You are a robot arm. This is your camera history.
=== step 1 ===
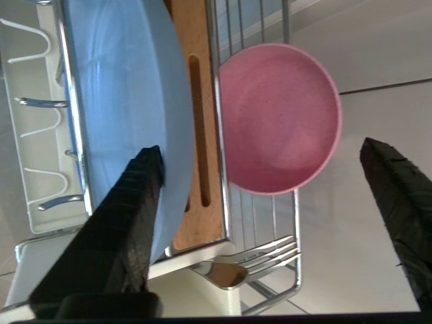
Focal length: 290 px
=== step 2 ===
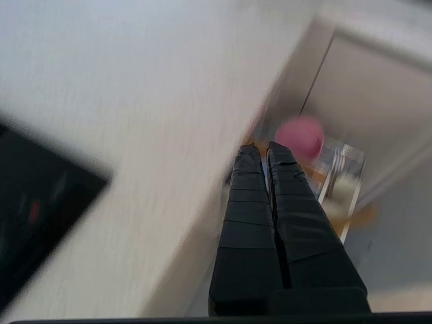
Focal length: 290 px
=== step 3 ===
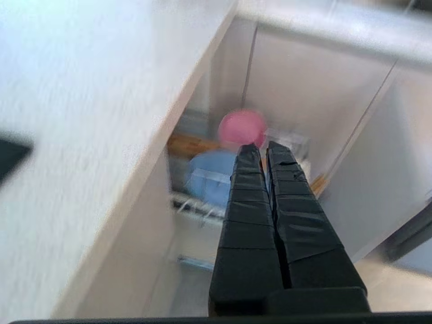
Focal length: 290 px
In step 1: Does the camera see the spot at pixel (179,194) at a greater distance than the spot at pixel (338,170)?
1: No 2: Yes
1

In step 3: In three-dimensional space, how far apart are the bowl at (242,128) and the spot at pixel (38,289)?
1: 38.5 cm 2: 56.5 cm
2

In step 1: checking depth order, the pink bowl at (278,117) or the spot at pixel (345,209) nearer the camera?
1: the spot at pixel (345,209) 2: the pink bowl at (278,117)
2

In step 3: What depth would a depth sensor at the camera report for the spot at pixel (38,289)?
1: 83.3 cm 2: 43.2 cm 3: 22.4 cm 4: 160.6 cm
3

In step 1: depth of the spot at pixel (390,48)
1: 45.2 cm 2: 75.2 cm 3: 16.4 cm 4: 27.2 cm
4

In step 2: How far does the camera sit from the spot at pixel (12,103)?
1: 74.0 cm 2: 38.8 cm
2

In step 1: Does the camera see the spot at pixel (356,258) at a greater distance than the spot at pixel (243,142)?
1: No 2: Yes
2

